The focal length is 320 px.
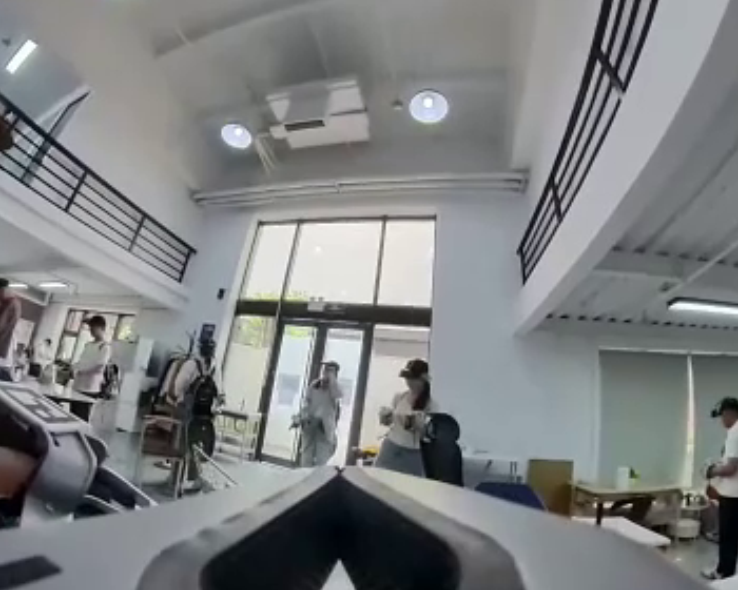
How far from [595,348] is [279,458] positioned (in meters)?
4.745

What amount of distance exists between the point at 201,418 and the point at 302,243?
363.7 centimetres

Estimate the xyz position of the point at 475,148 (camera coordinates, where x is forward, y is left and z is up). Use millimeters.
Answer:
(5001, -1796, 2452)

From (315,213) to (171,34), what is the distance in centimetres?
382.0

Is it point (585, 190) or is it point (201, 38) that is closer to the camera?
point (585, 190)

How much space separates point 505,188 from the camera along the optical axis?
4.698m

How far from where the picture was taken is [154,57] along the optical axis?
12.991 feet

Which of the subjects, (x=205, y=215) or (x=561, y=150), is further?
(x=205, y=215)

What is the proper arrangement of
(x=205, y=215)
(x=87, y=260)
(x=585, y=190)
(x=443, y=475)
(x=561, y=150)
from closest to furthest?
(x=443, y=475), (x=585, y=190), (x=561, y=150), (x=87, y=260), (x=205, y=215)

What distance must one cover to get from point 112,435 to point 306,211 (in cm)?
475.0

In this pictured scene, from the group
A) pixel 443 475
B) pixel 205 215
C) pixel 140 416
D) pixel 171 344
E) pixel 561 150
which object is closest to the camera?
pixel 443 475

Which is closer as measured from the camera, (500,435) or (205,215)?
(500,435)

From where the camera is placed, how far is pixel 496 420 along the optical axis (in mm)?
3730

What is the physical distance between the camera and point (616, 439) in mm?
3301

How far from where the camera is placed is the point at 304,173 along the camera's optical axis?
5.461m

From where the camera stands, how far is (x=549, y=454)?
3431mm

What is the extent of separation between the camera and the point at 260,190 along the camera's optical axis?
5350 mm

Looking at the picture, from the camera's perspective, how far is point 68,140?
124.69 inches

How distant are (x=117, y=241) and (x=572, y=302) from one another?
21.093 feet

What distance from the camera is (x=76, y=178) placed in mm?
3278

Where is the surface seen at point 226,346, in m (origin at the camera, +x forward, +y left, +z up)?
(5.003, 2.394, -0.866)

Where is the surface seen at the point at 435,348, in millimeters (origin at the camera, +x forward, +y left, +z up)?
(4273, -910, -731)

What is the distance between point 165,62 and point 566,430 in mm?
8037
